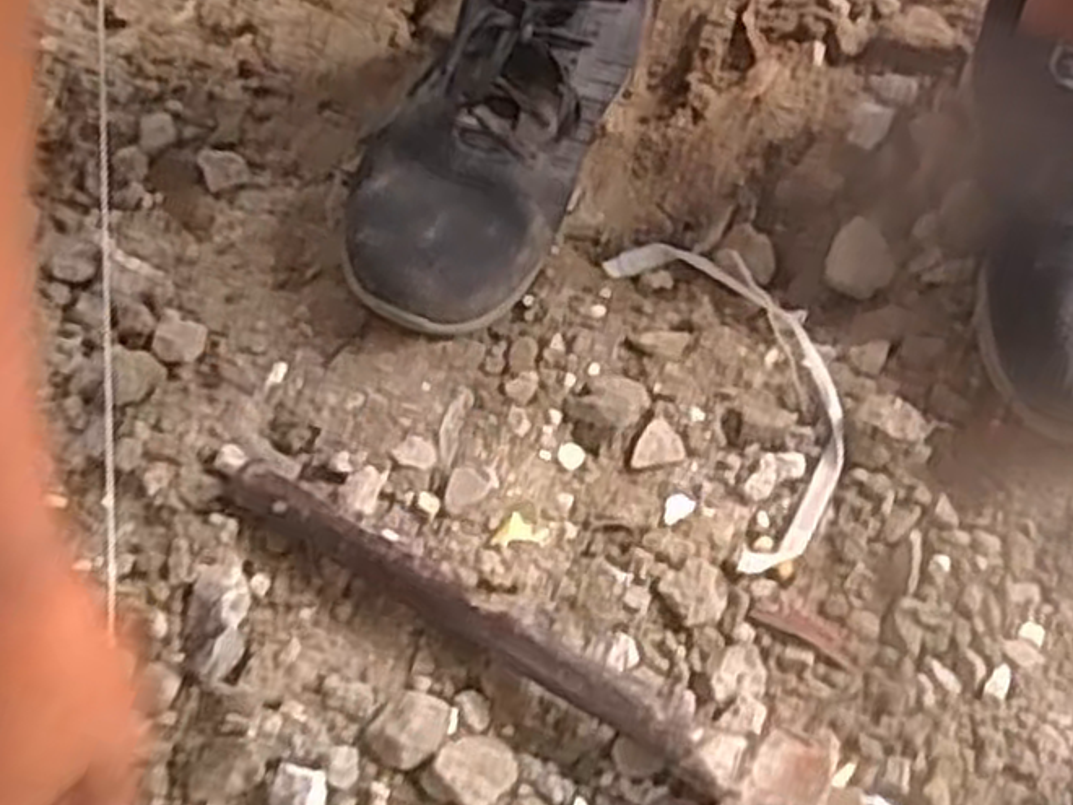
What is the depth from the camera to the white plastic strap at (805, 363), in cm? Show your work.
Edges: (653, 241), (793, 563)
Real size across the line of sight: about 17.0 cm
Apparent size = sqrt((793 - 653)^2 + (563 - 241)^2) = 351 px
Focal length: about 1220 px
Distance from the camera = focal length * real size / apparent size = 1220 * 17.0 / 351 = 59.1 cm
